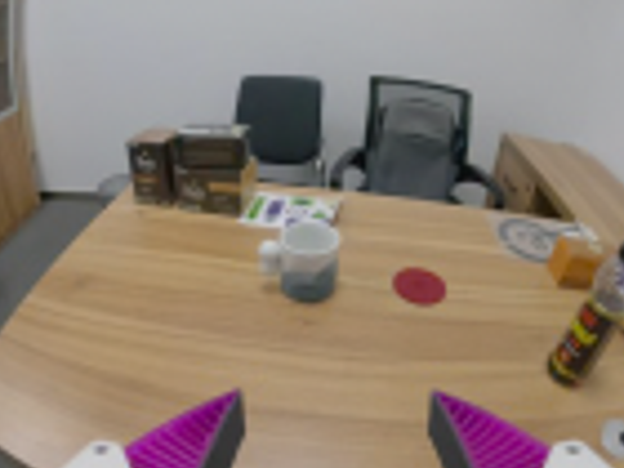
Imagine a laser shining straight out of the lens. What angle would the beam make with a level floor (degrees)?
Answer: ~33 degrees.
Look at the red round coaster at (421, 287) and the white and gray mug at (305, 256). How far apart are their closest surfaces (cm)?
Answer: ~11 cm.
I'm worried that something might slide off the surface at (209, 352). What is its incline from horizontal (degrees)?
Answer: ~0 degrees.
